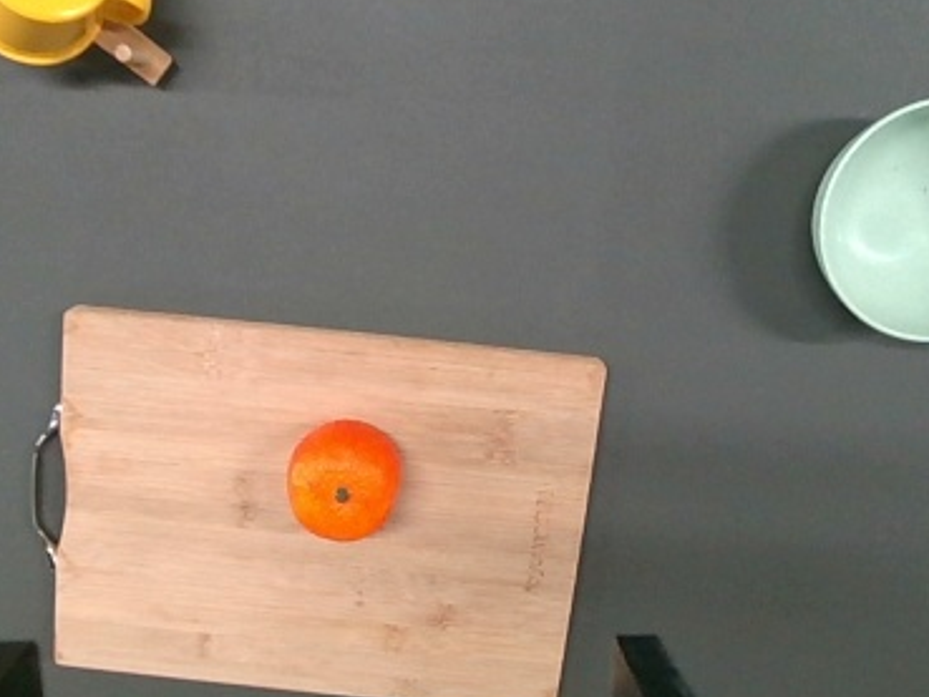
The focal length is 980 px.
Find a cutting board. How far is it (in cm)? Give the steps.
Pixel: (192, 574)
Endpoints: (67, 485), (581, 537)
Size in pixels = sqrt((581 - 67)**2 + (537 - 485)**2) = 517 px
Physical size ~ 32.8 cm
Depth = focal length * physical size / size in pixels = 980 * 32.8 / 517 = 62.2 cm
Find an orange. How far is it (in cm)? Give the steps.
Pixel: (343, 479)
Endpoints: (344, 421), (344, 539)
Size in pixels = 539 - 421 = 118 px
Physical size ~ 6.9 cm
Depth = focal length * physical size / size in pixels = 980 * 6.9 / 118 = 57.3 cm
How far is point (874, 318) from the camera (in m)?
0.561
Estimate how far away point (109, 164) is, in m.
0.594
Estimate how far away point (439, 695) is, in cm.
64.7
